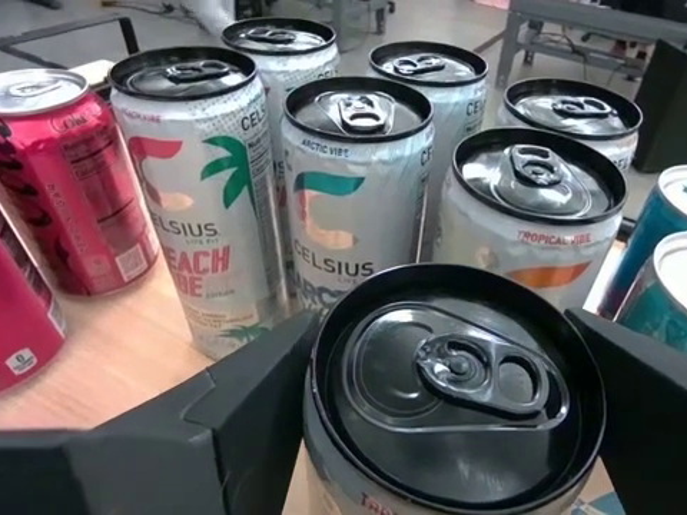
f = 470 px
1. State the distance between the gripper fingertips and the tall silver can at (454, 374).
~2.3 cm.
